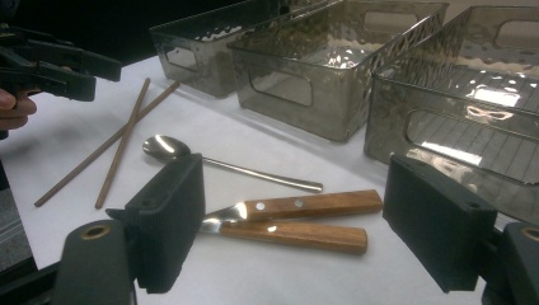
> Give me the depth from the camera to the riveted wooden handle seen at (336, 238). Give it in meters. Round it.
0.18m
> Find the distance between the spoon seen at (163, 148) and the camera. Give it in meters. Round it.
0.28m
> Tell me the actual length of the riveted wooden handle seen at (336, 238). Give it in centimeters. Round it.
10cm
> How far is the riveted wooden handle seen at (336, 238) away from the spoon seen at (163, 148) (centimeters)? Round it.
19cm
